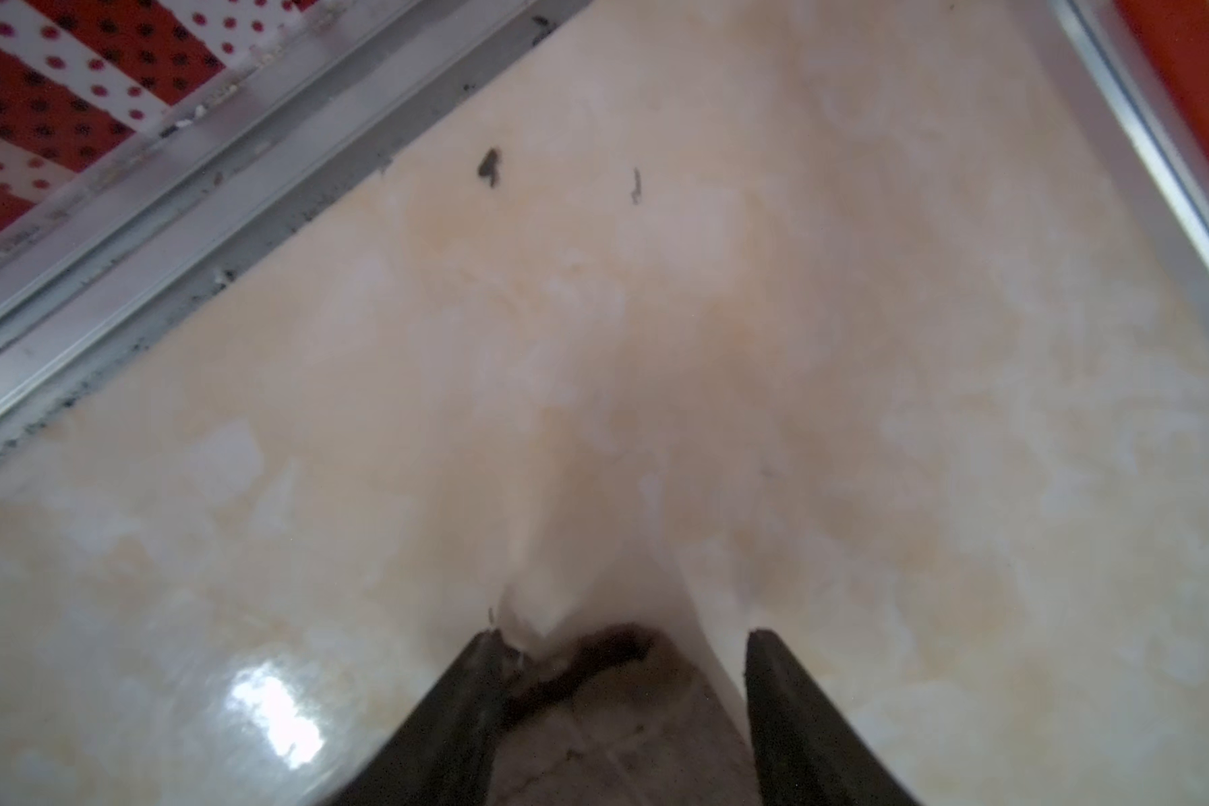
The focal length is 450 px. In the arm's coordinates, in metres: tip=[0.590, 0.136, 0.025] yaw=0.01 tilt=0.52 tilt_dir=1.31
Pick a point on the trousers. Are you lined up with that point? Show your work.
Trousers: at (584, 666)
Spot straight below the gripper: (617, 640)
Gap right in the picture ≈ -0.007 m
Gap up in the picture ≈ -0.005 m
Picture right, in the arm's axes = (cos(yaw), sin(yaw)) = (cos(0.01), sin(0.01)) = (1.000, 0.010)
Picture up, in the arm's axes = (-sin(yaw), cos(yaw)) = (-0.010, 1.000)
Move = gap right · picture right + gap up · picture up = -0.007 · (1.000, 0.010) + (-0.005) · (-0.010, 1.000) = (-0.007, -0.005) m
Target = tip + move = (0.590, 0.136) + (-0.007, -0.005) = (0.583, 0.131) m
Length of the move = √((-0.007)² + (-0.005)²) = 0.009 m
Lined up (within 0.02 m)? 0.009 < 0.02, so yes
